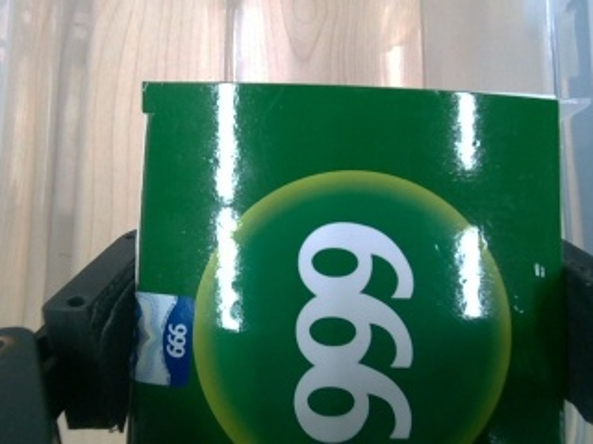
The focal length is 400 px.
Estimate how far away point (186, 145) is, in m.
0.07
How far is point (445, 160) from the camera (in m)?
0.07
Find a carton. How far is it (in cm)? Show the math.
Pixel: (353, 185)
Edges: (139, 262), (560, 262)
Size in the image = 560 - 139 = 421 px
Physical size ≈ 7.5 cm
Distance from the camera = focal length * physical size / size in the image = 400 * 7.5 / 421 = 7.1 cm
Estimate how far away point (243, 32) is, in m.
0.19
